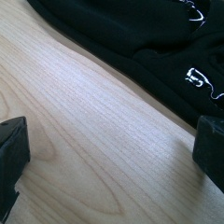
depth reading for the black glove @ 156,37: 0.123 m
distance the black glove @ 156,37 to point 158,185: 0.083 m
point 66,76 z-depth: 0.122 m
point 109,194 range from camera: 0.092 m
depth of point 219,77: 0.112 m
